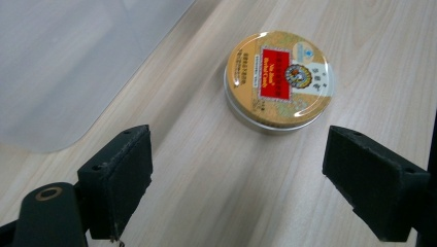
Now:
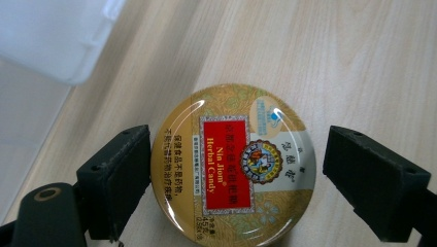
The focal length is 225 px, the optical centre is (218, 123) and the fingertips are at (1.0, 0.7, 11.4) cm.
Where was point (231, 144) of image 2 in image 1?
[279, 63]
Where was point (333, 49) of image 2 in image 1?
[349, 36]
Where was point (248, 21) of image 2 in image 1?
[292, 11]
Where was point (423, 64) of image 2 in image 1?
[414, 54]
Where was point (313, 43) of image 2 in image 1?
[336, 30]
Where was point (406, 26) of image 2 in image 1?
[403, 30]
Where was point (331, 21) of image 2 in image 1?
[349, 20]
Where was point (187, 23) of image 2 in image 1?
[250, 6]
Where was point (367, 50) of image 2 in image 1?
[374, 40]
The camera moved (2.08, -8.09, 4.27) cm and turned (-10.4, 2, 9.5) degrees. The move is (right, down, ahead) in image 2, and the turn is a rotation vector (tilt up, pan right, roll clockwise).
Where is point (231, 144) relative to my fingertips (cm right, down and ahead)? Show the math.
In image 1: (279, 63)
Lens distortion: small
Corrected for the turn = (279, 63) rotated by (10.4, -2, -9.5) degrees = (260, 8)
Parallax in y = 8 - 144 = -136 px
Pixels from centre = 8 - 123 = -115 px
Depth = (focal length * move down - pixels from centre * move ahead) / parallax = (225 * (-8.09) - (-115) * 4.27) / (-136) = (-1820.25 - (-491.05)) / (-136) = -1329.2 / (-136) = 9.8 cm
Right of the camera = (x - centre x) * depth / focal length = (231 - 218) * 9.8 / 225 = 0.6 cm
Down from the camera = (y - centre y) * depth / focal length = (144 - 123) * 9.8 / 225 = 0.9 cm
Offset = (right, down, depth) - fingertips = (0.6, 0.9, 9.8) - (1.0, 0.7, 11.4) = (-0.4, 0.2, -1.6) cm
Between the fingers? yes
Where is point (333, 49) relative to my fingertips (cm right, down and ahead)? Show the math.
In image 1: (349, 36)
Lens distortion: small
Corrected for the turn = (349, 36) rotated by (10.4, -2, -9.5) degrees = (331, -35)
Parallax in y = -35 - 49 = -84 px
Pixels from centre = -35 - 123 = -158 px
Depth = (focal length * move down - pixels from centre * move ahead) / parallax = (225 * (-8.09) - (-158) * 4.27) / (-84) = (-1820.25 - (-674.66)) / (-84) = -1145.59 / (-84) = 13.6 cm
Right of the camera = (x - centre x) * depth / focal length = (333 - 218) * 13.6 / 225 = 7.0 cm
Down from the camera = (y - centre y) * depth / focal length = (49 - 123) * 13.6 / 225 = -4.5 cm
Offset = (right, down, depth) - fingertips = (7.0, -4.5, 13.6) - (1.0, 0.7, 11.4) = (6.0, -5.2, 2.2) cm
Between the fingers? no
